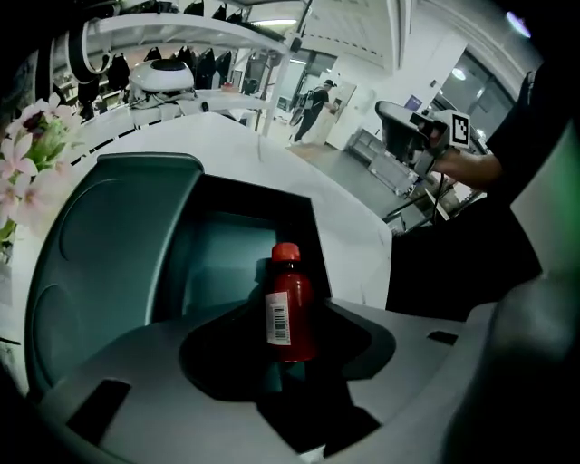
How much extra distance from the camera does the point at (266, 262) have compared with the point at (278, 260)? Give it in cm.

5.0

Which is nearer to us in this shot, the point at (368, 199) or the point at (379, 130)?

point at (368, 199)

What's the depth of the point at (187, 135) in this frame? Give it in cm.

25.1

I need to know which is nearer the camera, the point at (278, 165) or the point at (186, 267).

point at (186, 267)

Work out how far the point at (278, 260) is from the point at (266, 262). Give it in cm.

5.4

